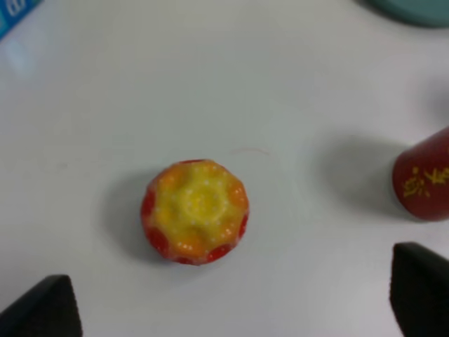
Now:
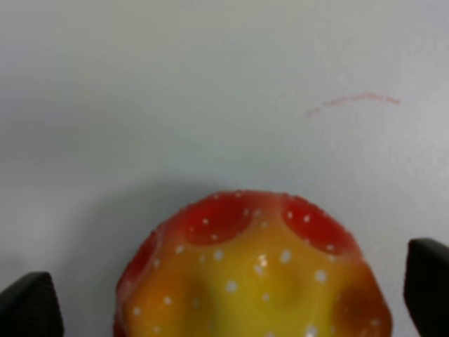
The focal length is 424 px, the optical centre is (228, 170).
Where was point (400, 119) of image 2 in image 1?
[266, 162]
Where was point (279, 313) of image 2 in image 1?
[211, 178]
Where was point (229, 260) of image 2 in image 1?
[197, 165]
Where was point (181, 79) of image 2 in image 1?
[178, 130]
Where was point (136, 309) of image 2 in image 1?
[163, 180]
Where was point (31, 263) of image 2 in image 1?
[98, 193]
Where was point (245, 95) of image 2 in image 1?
[204, 141]
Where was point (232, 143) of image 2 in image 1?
[196, 159]
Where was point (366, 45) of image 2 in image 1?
[255, 131]
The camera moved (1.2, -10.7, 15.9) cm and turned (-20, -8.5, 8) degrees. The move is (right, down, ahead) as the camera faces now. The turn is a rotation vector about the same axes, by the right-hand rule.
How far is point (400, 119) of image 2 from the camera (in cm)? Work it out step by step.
Same point in image 1: (266, 162)
Lens distortion: small
Without the rotation = (266, 162) rotated by (20, 8.5, -8) degrees = (324, -6)
Shift in y = -6 - 119 = -125 px
Pixels from centre = -6 - 170 = -176 px
Depth = (focal length × move down - pixels from centre × move ahead) / shift = (424 × (-10.7) - (-176) × 15.9) / (-125) = (-4536.8 - (-2798.4)) / (-125) = -1738.4 / (-125) = 13.9 cm
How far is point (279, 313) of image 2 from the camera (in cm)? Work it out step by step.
Same point in image 1: (211, 178)
Lens distortion: small
Without the rotation = (211, 178) rotated by (20, 8.5, -8) degrees = (266, 22)
Shift in y = 22 - 313 = -291 px
Pixels from centre = 22 - 170 = -148 px
Depth = (focal length × move down - pixels from centre × move ahead) / shift = (424 × (-10.7) - (-148) × 15.9) / (-291) = (-4536.8 - (-2353.2)) / (-291) = -2183.6 / (-291) = 7.5 cm
